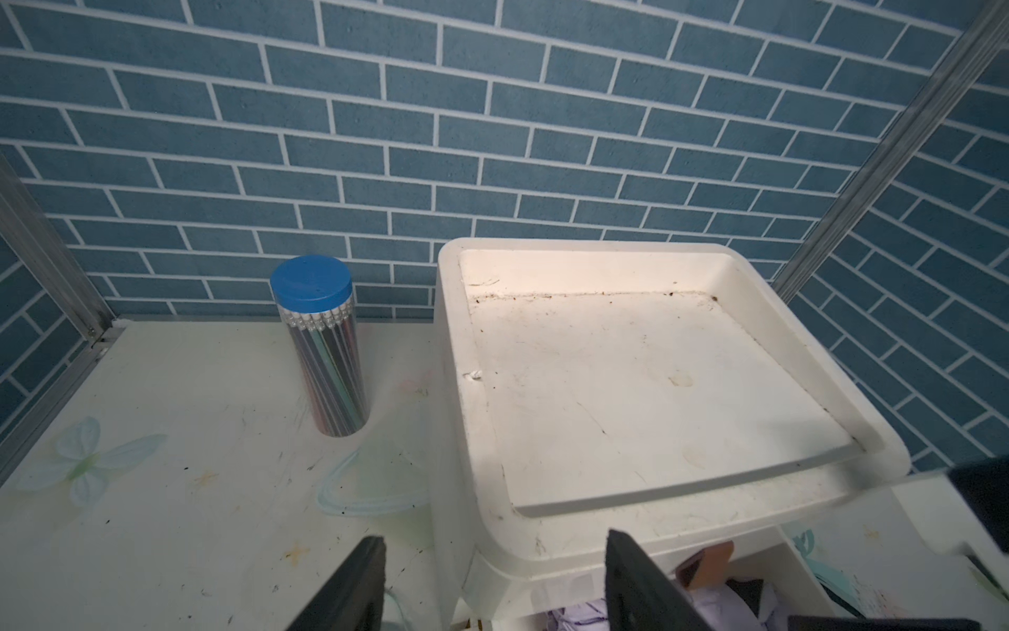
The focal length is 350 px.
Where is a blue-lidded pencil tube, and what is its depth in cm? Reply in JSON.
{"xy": [310, 281], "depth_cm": 31.9}
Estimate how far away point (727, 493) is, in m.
0.18
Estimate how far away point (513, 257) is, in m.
0.26
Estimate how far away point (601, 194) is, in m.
0.53
